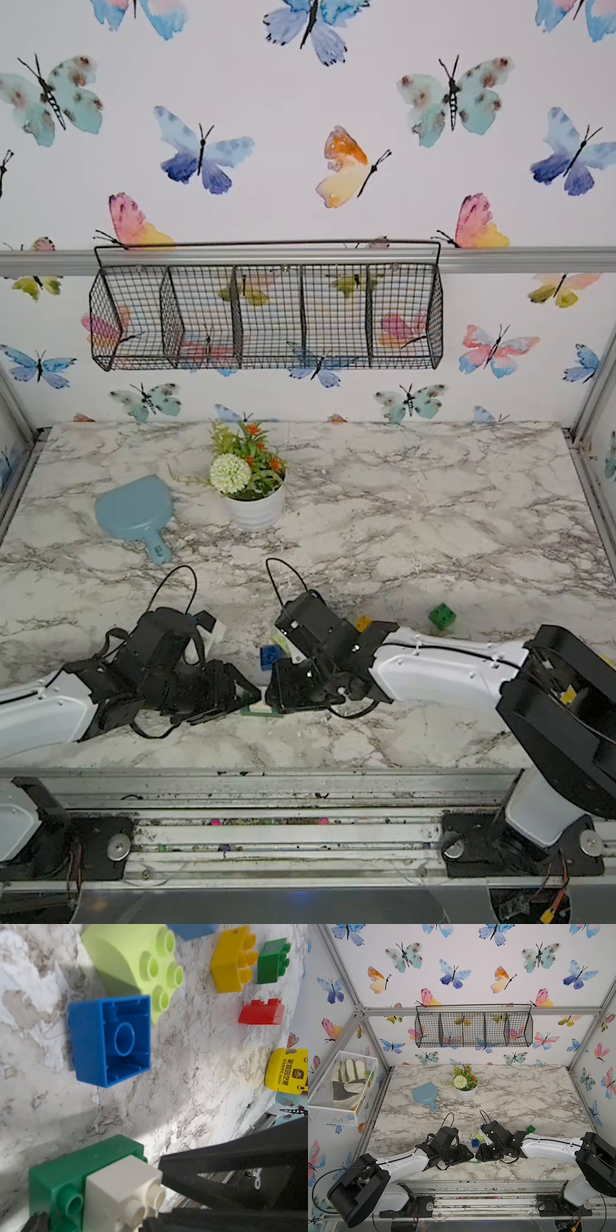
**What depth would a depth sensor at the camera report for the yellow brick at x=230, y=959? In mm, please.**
205

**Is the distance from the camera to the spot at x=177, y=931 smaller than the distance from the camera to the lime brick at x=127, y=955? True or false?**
false

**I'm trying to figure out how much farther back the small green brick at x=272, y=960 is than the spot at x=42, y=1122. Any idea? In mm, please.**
224

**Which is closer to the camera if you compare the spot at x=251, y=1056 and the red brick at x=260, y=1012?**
red brick at x=260, y=1012

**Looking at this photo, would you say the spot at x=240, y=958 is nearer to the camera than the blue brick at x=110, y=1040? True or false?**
false

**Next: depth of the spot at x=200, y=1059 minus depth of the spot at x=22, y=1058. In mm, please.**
151

